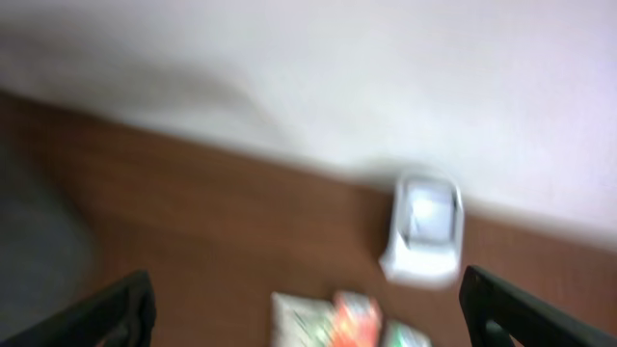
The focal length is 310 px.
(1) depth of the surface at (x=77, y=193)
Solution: 0.436 m
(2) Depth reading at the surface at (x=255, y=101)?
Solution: 0.408 m
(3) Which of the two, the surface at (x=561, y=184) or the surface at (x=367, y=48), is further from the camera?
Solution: the surface at (x=561, y=184)
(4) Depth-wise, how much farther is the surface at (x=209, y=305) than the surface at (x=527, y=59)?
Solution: 0.111 m
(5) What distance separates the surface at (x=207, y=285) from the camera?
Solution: 0.403 m
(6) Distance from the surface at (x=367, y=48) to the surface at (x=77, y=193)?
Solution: 0.432 m
